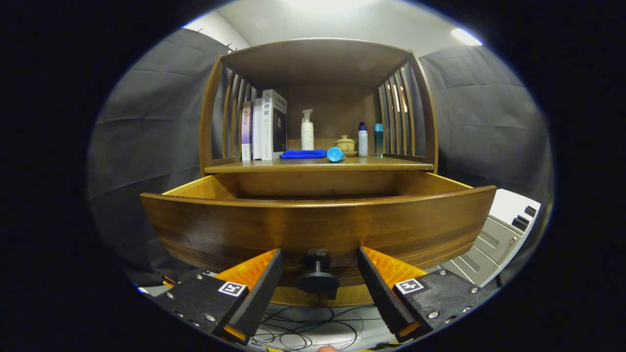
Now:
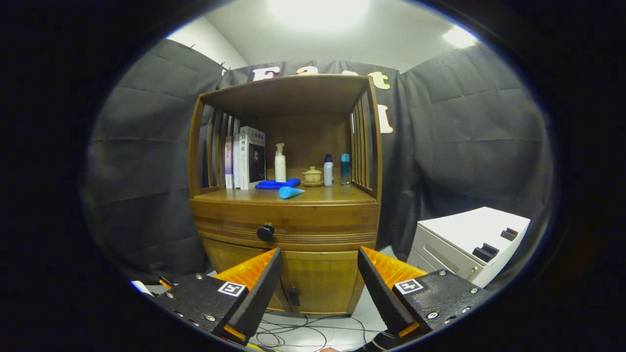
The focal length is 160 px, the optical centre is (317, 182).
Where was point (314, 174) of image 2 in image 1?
[348, 142]
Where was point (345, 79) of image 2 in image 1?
[387, 48]
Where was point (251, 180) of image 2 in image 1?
[274, 149]
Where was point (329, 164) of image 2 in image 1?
[364, 132]
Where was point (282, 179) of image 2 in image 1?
[311, 148]
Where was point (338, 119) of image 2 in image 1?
[366, 91]
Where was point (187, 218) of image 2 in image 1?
hidden
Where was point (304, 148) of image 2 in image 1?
[332, 117]
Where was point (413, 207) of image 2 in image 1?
hidden
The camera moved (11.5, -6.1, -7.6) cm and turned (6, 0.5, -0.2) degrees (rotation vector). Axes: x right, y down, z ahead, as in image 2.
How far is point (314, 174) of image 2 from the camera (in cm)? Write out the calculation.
In image 1: (348, 142)
Lens distortion: too large to triangulate
Estimated depth ≈ 62.0 cm
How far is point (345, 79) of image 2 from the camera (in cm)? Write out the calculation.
In image 1: (387, 48)
Lens distortion: too large to triangulate
Estimated depth ≈ 36.7 cm
